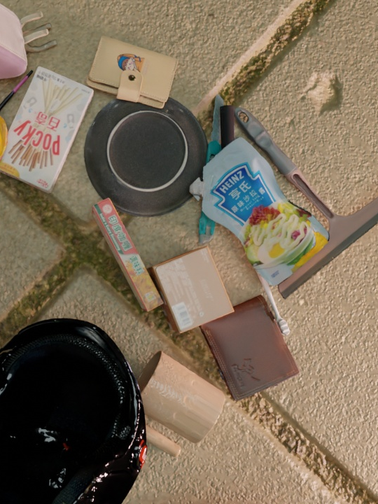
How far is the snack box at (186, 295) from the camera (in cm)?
85.8
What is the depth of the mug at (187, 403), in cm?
86.2
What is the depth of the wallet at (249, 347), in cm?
89.2
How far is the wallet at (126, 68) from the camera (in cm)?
89.8
